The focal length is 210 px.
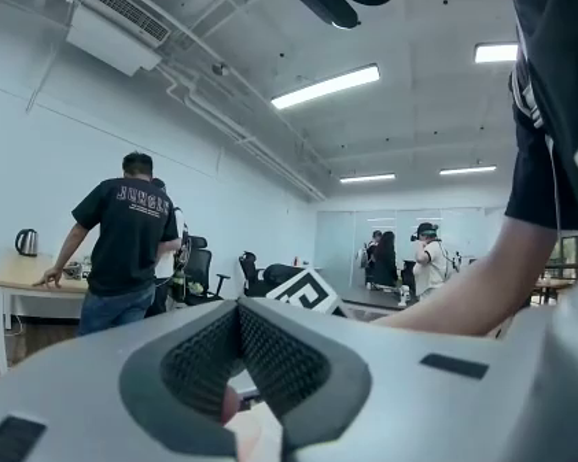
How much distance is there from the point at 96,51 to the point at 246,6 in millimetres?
1652

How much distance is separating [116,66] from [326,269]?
6207 millimetres

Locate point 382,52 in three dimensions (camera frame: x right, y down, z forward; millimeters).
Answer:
(1407, -2281, 2162)

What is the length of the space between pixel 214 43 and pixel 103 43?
1.420 meters

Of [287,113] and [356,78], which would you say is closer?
[356,78]

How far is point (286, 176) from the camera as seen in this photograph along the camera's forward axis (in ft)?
14.873

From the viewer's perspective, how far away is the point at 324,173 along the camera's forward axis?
599.6cm

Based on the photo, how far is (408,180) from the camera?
5311mm

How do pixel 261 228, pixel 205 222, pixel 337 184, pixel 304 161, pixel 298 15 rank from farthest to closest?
pixel 337 184 > pixel 304 161 > pixel 261 228 > pixel 205 222 > pixel 298 15

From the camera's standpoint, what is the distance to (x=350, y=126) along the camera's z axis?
4.111m

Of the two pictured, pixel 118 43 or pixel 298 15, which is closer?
pixel 118 43

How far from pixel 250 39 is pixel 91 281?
300.6cm

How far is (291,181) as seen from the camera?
502.5cm

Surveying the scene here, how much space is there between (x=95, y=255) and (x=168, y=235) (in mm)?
422

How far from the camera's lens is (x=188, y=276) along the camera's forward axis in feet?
8.356

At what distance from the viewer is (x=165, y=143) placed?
223.1cm

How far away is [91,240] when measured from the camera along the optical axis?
1577 millimetres

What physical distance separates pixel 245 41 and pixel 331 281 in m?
5.712

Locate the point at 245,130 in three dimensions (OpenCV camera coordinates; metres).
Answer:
(-0.600, -1.463, 2.741)

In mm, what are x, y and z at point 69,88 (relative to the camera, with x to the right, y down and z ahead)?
(-2195, -1426, 1030)

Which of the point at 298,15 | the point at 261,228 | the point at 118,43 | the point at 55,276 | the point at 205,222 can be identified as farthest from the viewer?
the point at 261,228

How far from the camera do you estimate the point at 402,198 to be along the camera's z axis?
5.330m

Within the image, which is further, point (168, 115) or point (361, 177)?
point (361, 177)
